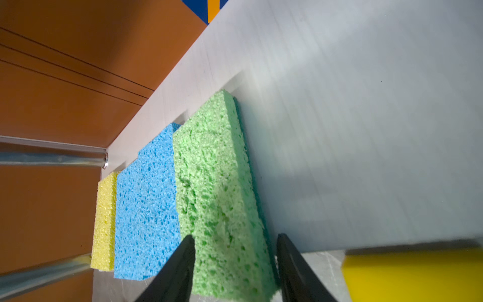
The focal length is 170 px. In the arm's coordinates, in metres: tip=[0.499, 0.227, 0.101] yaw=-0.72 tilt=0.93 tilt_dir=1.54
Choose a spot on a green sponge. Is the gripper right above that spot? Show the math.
Green sponge: pixel (215, 196)
Where the gripper would land: (233, 243)
Offset right in the image ≈ -0.016 m
Offset up in the image ≈ 0.023 m
Image right, in the arm's axes = (cos(yaw), sin(yaw)) = (cos(-0.72), sin(-0.72)) = (0.752, -0.659)
Image up, in the arm's axes = (-sin(yaw), cos(yaw)) = (0.659, 0.752)
Move = offset right * image right + offset up * image up = -0.016 * (0.752, -0.659) + 0.023 * (0.659, 0.752) = (0.003, 0.028) m
New position = tip + move = (0.499, 0.227) + (0.003, 0.028) = (0.502, 0.255) m
Length of the move = sqrt(0.003^2 + 0.028^2) = 0.028 m
Lined up (within 0.02 m)? 0.028 >= 0.02, so no
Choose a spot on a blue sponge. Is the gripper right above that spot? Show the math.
Blue sponge: pixel (148, 238)
Where the gripper would land: (233, 243)
Offset right in the image ≈ -0.110 m
Offset up in the image ≈ -0.017 m (as if seen from straight overhead; perspective puts the point's pixel above the landing spot)
Image right, in the arm's axes = (cos(yaw), sin(yaw)) = (cos(-0.72), sin(-0.72)) = (0.752, -0.659)
Image up, in the arm's axes = (-sin(yaw), cos(yaw)) = (0.659, 0.752)
Move = offset right * image right + offset up * image up = -0.110 * (0.752, -0.659) + (-0.017) * (0.659, 0.752) = (-0.094, 0.060) m
New position = tip + move = (0.499, 0.227) + (-0.094, 0.060) = (0.405, 0.287) m
Length of the move = sqrt((-0.094)^2 + 0.060^2) = 0.112 m
Lined up (within 0.02 m)? 0.112 >= 0.02, so no
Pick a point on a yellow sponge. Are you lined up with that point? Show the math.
Yellow sponge: pixel (104, 224)
Where the gripper would land: (233, 243)
Offset right in the image ≈ -0.245 m
Offset up in the image ≈ -0.023 m (as if seen from straight overhead; perspective puts the point's pixel above the landing spot)
Image right, in the arm's axes = (cos(yaw), sin(yaw)) = (cos(-0.72), sin(-0.72)) = (0.752, -0.659)
Image up, in the arm's axes = (-sin(yaw), cos(yaw)) = (0.659, 0.752)
Move = offset right * image right + offset up * image up = -0.245 * (0.752, -0.659) + (-0.023) * (0.659, 0.752) = (-0.199, 0.144) m
New position = tip + move = (0.499, 0.227) + (-0.199, 0.144) = (0.300, 0.371) m
Length of the move = sqrt((-0.199)^2 + 0.144^2) = 0.246 m
Lined up (within 0.02 m)? 0.246 >= 0.02, so no
